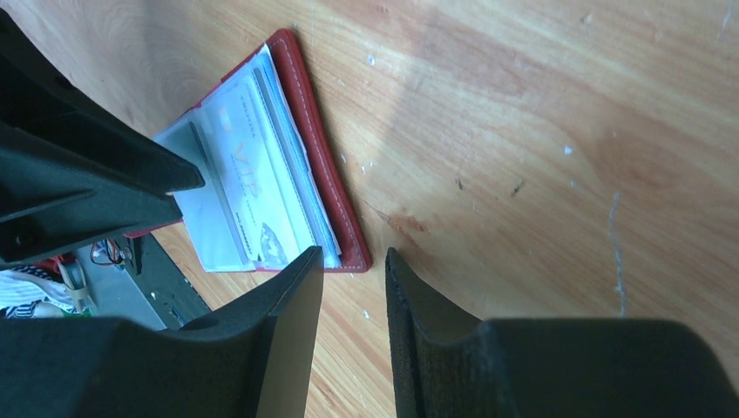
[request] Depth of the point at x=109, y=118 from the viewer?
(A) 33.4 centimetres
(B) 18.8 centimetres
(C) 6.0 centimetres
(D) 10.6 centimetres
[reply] B
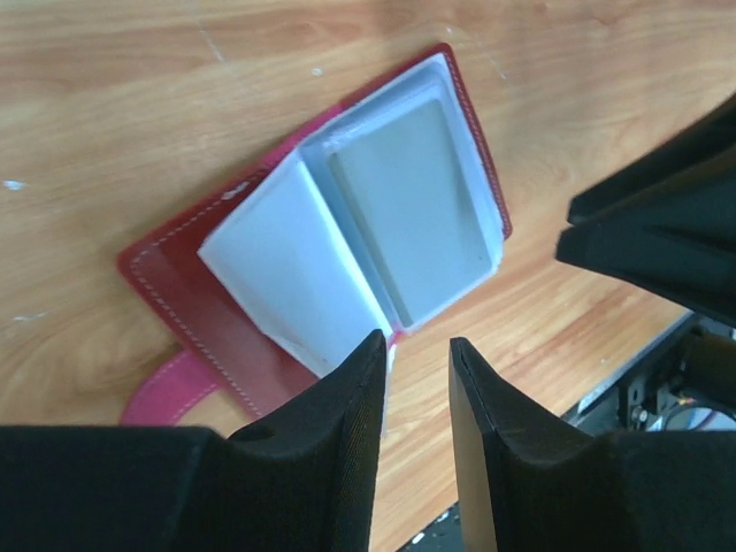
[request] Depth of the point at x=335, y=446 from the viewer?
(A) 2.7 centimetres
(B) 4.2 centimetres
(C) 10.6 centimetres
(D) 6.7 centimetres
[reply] D
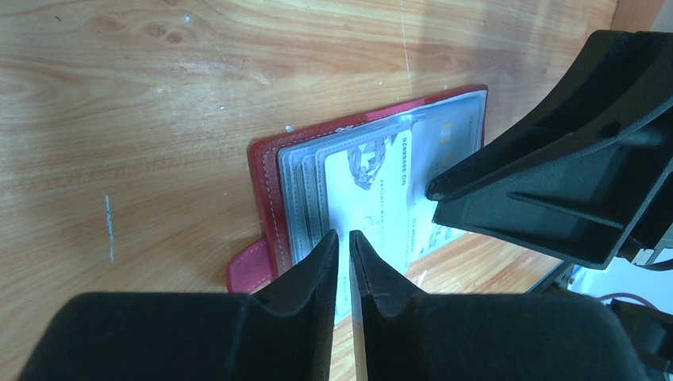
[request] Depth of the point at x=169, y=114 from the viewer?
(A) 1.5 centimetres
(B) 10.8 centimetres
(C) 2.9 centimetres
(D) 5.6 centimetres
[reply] B
